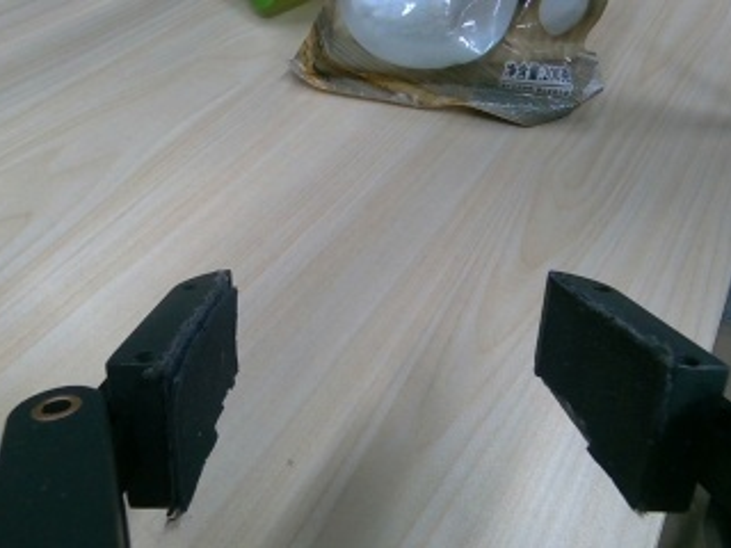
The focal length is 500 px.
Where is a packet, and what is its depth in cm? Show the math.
Pixel: (521, 74)
Edge pixels: (291, 62), (597, 62)
Size in the image = 597 - 291 = 306 px
Real size ≈ 14.7 cm
Distance from the camera = focal length × real size / size in the image = 500 × 14.7 / 306 = 24.0 cm
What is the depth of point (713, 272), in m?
0.194
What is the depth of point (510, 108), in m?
0.231
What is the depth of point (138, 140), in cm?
21.7
